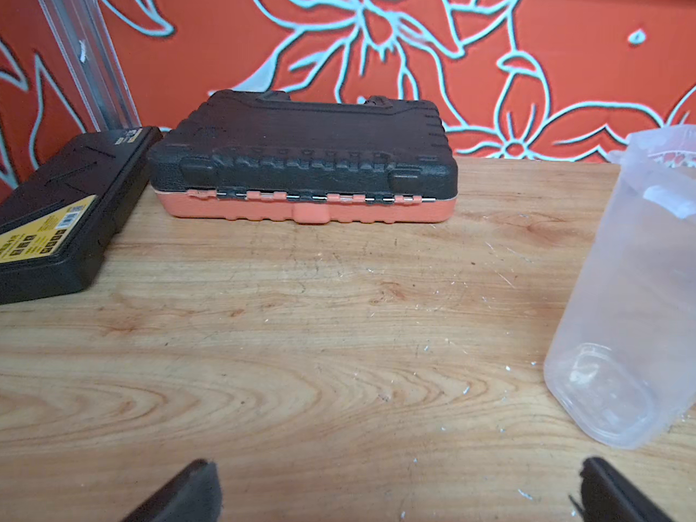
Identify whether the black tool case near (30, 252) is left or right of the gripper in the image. left
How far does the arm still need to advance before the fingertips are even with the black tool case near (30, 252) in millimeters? 163
